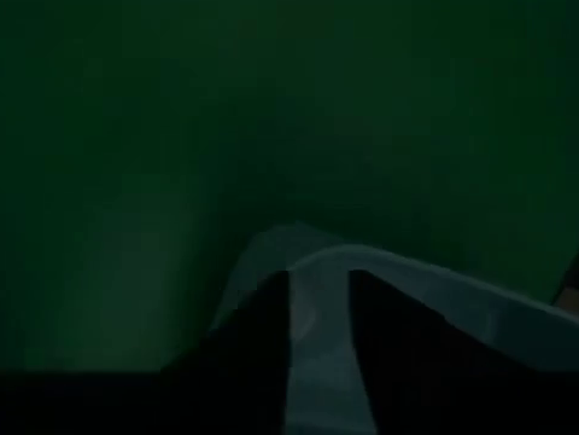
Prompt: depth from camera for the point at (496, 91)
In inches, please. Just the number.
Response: 8.8

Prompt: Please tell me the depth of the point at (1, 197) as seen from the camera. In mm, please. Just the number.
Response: 160

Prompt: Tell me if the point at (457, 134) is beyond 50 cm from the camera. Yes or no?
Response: No.

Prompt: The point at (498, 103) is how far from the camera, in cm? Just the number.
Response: 22.6

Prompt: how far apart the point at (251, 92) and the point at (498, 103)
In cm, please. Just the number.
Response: 14.5

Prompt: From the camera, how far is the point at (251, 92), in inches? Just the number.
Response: 7.1

